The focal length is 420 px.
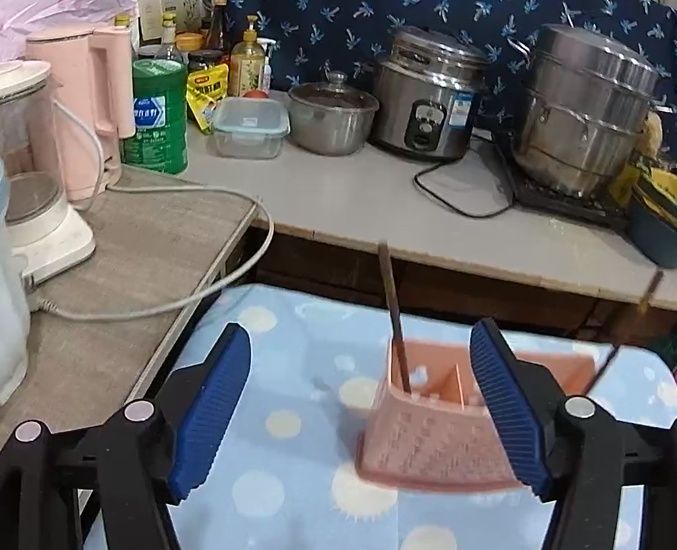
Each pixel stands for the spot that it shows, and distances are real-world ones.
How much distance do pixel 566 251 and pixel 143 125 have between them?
74.9 cm

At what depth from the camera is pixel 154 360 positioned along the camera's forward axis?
0.359 meters

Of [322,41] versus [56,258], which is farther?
[322,41]

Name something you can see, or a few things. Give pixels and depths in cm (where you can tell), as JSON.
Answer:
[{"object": "counter", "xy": [423, 211], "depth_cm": 69.3}, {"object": "steamer pot", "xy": [585, 123], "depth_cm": 62.2}, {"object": "pink kettle", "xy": [87, 103], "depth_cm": 44.5}, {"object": "pink perforated basket", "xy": [423, 444], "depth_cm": 30.9}, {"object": "cord", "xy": [195, 292]}, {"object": "rice cooker", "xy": [426, 103], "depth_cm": 75.1}]

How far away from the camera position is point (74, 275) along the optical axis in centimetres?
41.3

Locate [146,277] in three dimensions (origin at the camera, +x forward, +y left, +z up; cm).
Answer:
(43.6, 21.7, -0.8)

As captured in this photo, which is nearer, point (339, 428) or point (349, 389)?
point (339, 428)

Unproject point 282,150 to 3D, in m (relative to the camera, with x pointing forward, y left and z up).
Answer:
(0.795, 0.113, 0.245)

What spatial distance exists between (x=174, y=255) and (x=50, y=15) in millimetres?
464

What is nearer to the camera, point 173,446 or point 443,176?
point 173,446

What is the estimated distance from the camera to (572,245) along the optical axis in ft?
2.238

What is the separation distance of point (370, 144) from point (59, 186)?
25.67 inches

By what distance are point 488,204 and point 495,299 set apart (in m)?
0.184

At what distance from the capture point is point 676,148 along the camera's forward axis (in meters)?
0.816

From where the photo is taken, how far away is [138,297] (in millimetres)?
410

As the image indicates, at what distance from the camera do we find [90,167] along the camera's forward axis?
0.506 metres

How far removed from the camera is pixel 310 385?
440 mm

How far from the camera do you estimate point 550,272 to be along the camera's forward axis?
1.994 ft
